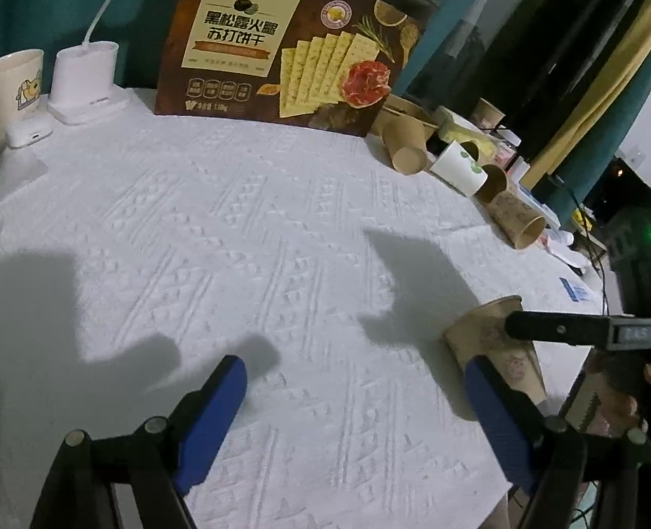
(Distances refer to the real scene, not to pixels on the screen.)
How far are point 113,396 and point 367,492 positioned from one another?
0.152 metres

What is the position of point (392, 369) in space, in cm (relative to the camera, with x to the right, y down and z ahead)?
(4.8, 7.6, 21.7)

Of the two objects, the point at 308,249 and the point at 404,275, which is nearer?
the point at 308,249

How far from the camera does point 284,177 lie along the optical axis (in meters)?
0.328

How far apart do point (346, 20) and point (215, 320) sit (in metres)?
0.377

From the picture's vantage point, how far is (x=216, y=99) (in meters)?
0.343

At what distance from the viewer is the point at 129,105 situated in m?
0.314

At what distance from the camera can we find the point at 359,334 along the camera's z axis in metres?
0.228

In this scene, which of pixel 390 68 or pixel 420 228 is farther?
pixel 390 68

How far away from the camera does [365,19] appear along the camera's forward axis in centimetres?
31.9

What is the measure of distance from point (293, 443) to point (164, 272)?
0.136 meters

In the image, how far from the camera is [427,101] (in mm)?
1275

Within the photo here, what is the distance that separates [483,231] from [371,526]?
16.62 inches

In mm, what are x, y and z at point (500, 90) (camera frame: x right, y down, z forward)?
(703, -733, 1016)

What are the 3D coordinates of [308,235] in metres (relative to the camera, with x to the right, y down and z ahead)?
(-0.015, -0.026, 0.279)

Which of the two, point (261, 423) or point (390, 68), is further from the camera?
point (390, 68)

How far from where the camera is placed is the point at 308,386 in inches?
7.28

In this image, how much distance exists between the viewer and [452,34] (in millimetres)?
1044

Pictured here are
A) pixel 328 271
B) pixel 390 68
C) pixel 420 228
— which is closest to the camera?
pixel 328 271

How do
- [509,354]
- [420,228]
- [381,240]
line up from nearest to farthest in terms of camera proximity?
[509,354] → [381,240] → [420,228]

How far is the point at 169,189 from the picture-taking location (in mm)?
248

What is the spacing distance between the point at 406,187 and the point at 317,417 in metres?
0.344

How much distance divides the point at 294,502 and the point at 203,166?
28.9 centimetres
